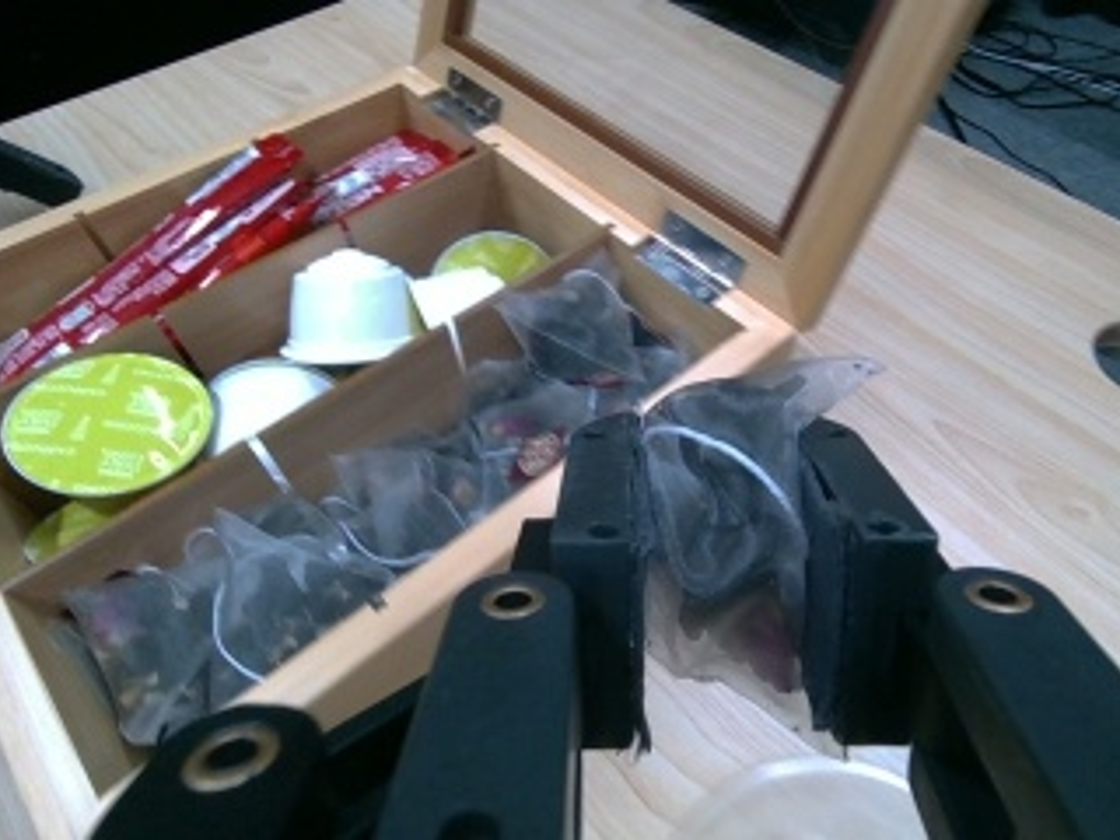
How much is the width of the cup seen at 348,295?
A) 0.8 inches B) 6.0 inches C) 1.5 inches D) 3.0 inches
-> C
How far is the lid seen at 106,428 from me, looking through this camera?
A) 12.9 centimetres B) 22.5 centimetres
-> B
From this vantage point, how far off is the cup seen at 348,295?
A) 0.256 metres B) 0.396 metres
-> A
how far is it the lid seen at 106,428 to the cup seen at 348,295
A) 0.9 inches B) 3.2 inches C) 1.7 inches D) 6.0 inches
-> B
